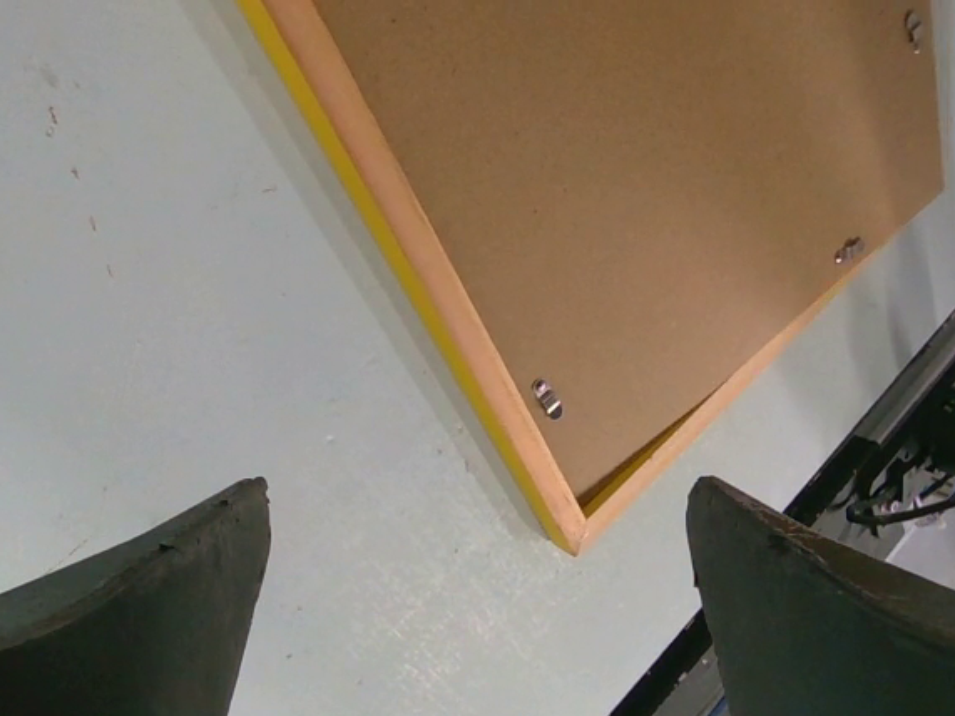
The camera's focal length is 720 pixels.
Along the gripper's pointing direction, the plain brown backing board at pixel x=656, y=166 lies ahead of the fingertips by 21.7 cm.
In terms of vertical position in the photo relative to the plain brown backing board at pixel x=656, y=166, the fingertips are further down.
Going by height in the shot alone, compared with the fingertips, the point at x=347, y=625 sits lower.
